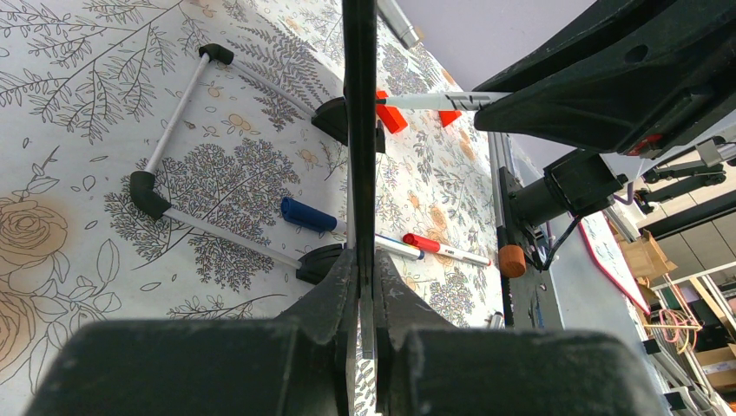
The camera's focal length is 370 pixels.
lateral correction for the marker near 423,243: right
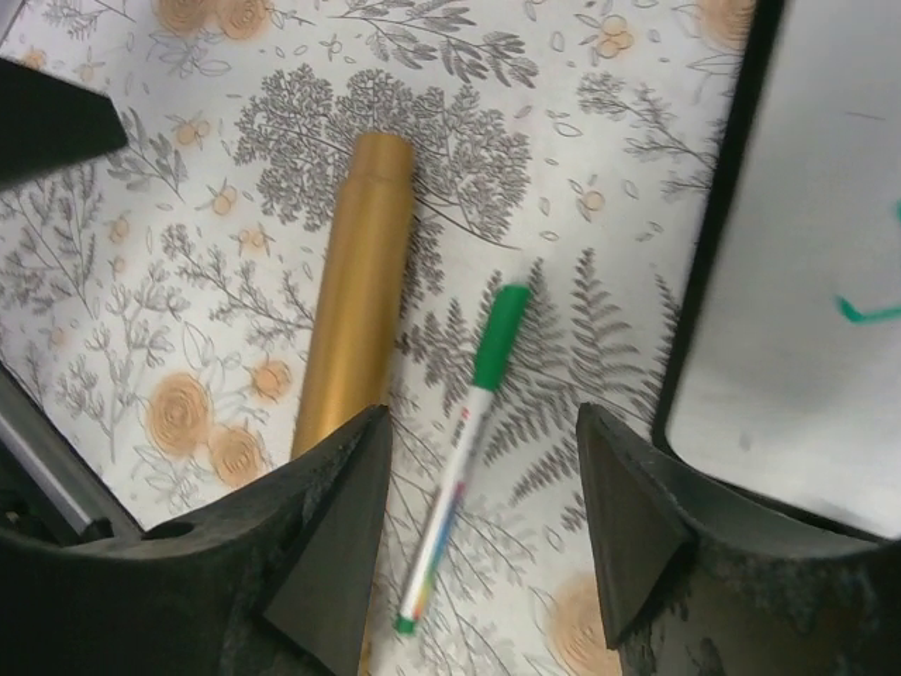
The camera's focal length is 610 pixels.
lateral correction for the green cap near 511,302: right
